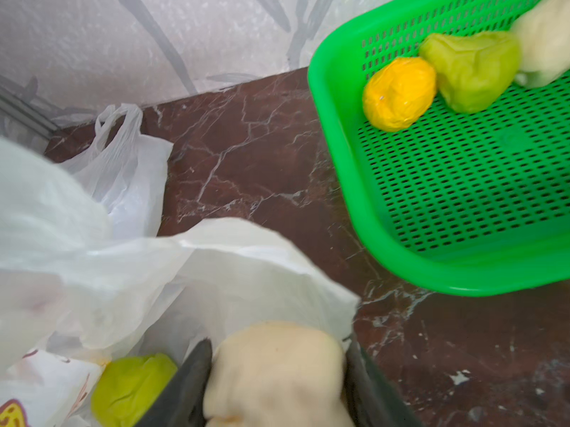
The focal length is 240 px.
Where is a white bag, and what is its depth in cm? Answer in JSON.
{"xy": [128, 187], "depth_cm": 34.7}
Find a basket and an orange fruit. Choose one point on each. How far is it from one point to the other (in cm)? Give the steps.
Basket: at (487, 198), depth ≈ 23.8 cm
Orange fruit: at (399, 92), depth ≈ 24.3 cm
Offset across the image ≈ 13.1 cm
Depth offset = 24.3 − 23.8 = 0.5 cm
Straight-line distance = √(offset across the image² + depth offset²) = √(13.1² + 0.5²) = 13.1 cm
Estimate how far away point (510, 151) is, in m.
0.248
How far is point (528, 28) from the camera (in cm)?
22.9
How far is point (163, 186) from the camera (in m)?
0.348
